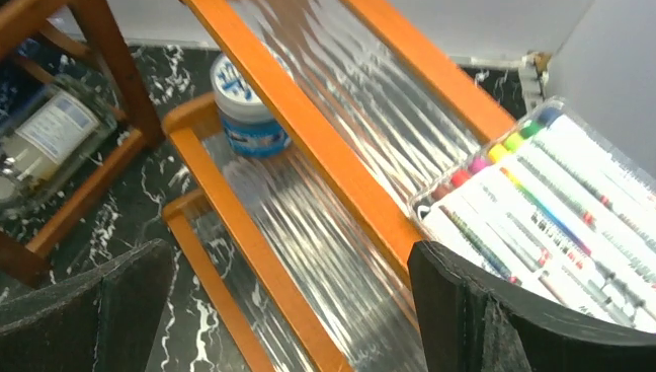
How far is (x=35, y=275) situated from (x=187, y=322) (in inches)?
6.77

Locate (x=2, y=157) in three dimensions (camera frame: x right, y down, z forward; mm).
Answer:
(-368, -32, 481)

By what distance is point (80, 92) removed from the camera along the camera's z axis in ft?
1.643

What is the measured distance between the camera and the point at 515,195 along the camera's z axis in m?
0.202

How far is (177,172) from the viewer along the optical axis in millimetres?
544

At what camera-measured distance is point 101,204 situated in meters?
0.517

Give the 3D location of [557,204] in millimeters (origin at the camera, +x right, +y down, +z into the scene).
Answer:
(104, 8, 201)

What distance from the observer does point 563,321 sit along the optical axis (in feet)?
0.258

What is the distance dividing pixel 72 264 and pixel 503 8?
0.639 metres

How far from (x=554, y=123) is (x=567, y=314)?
165 mm

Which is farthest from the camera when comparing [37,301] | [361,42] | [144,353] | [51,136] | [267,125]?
[51,136]

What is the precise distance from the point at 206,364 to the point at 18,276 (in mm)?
212

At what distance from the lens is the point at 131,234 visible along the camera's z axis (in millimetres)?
501

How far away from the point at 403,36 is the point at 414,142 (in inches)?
2.87

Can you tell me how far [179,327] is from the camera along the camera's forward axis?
453mm

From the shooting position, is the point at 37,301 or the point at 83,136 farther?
the point at 83,136

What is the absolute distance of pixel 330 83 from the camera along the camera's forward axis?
25.0cm

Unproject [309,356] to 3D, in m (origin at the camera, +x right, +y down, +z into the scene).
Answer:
(-0.013, 0.118, 0.300)

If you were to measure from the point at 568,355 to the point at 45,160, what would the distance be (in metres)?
0.538

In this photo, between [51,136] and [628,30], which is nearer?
[51,136]

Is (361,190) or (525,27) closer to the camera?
(361,190)

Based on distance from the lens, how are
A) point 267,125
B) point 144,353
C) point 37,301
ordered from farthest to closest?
point 267,125 → point 144,353 → point 37,301

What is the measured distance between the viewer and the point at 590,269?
187 millimetres
